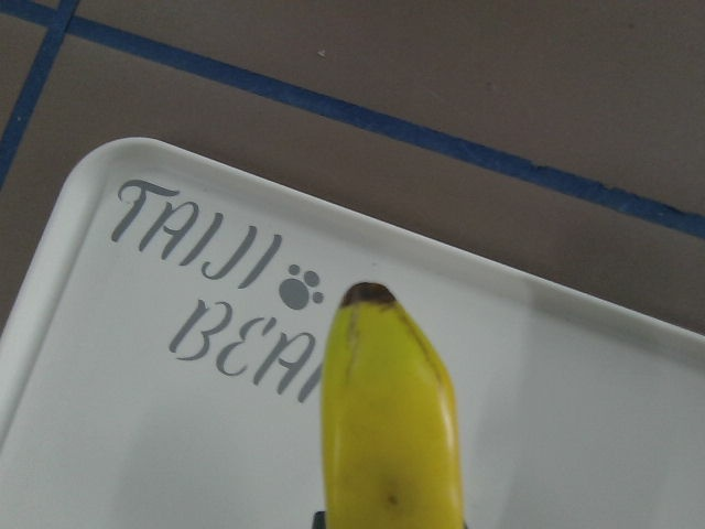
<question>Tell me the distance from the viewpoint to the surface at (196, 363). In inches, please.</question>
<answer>About 8.8 in.</answer>
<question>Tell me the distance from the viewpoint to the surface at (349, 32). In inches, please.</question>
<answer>About 9.5 in.</answer>
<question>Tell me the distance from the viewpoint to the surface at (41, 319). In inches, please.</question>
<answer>About 8.9 in.</answer>
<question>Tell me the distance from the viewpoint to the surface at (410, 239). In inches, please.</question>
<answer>About 8.7 in.</answer>
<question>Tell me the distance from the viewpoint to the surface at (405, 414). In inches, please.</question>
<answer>About 5.0 in.</answer>
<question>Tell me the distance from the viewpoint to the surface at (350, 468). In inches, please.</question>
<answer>About 4.9 in.</answer>
